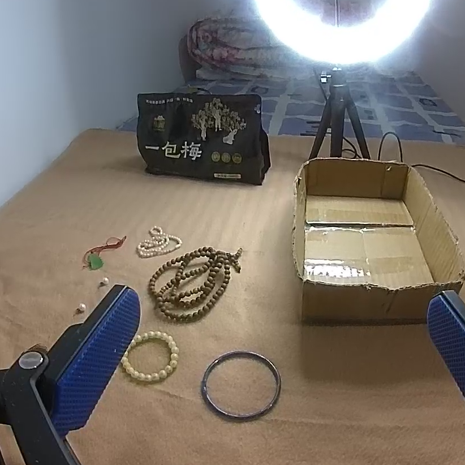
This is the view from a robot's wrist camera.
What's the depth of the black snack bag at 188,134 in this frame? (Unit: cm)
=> 58.1 centimeters
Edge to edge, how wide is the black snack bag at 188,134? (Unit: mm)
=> 144 millimeters
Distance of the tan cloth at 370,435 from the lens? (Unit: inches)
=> 8.9 inches
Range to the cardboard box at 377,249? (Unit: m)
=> 0.430 meters
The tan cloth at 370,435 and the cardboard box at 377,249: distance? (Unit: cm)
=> 24.4 centimeters
